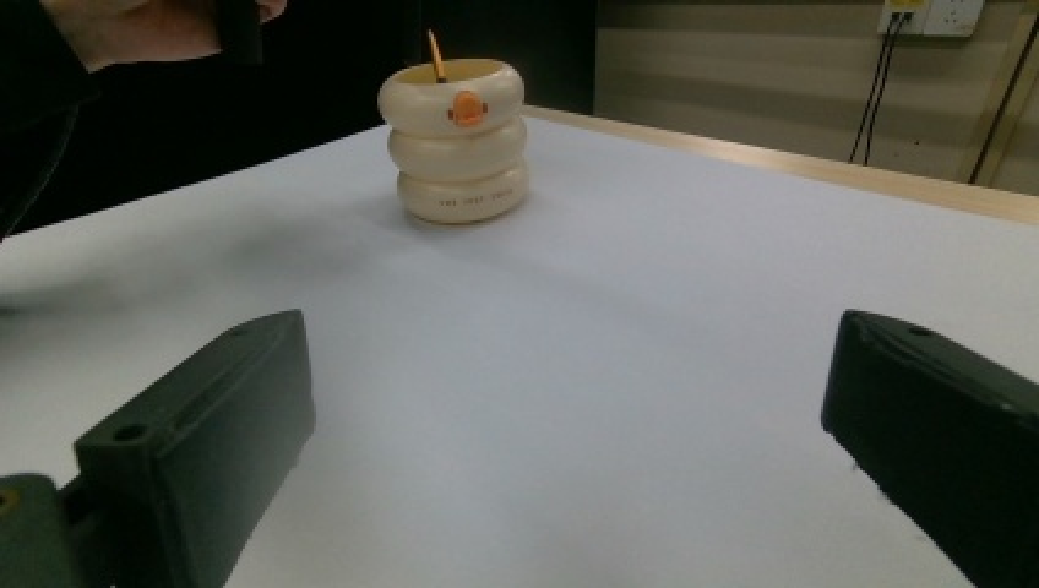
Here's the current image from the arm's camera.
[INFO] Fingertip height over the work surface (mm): 101
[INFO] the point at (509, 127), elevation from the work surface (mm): 62
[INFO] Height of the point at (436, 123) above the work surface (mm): 77
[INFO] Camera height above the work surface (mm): 171
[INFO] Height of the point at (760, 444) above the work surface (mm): 0
